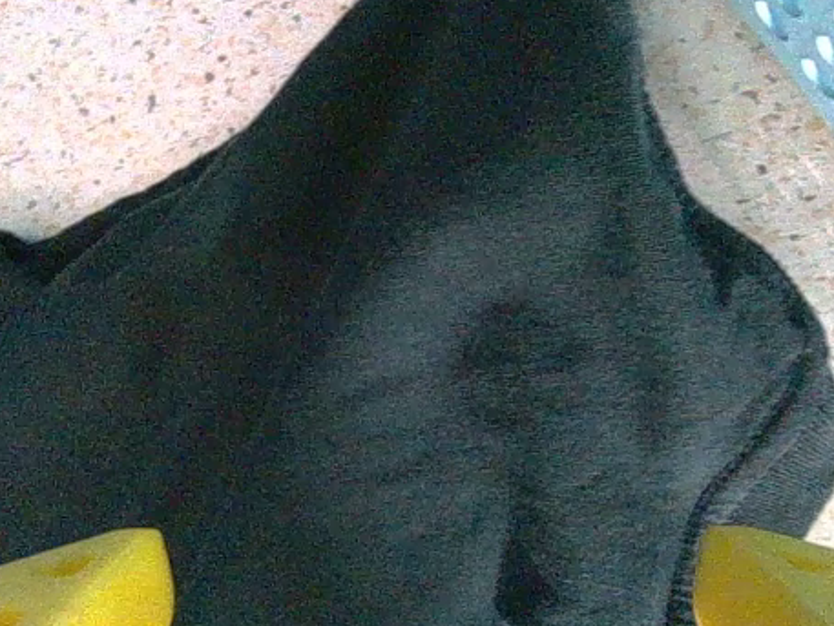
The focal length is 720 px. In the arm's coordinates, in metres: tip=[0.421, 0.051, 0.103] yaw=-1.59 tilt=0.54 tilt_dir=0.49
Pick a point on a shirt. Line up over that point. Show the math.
Shirt: at (455, 349)
Going straight down, the gripper lands at: (509, 467)
Gap right in the image ≈ -0.009 m
Gap up in the image ≈ 0.025 m
Image right, in the arm's axes = (cos(yaw), sin(yaw)) = (cos(-1.59), sin(-1.59)) = (-0.019, -1.000)
Image up, in the arm's axes = (-sin(yaw), cos(yaw)) = (1.000, -0.019)
Move = gap right * image right + gap up * image up = -0.009 * (-0.019, -1.000) + 0.025 * (1.000, -0.019) = (0.025, 0.009) m
Target = tip + move = (0.421, 0.051) + (0.025, 0.009) = (0.446, 0.060) m
Distance to move = sqrt(0.025^2 + 0.009^2) = 0.027 m
Lined up before the move (within 0.02 m)? 0.027 >= 0.02, so no
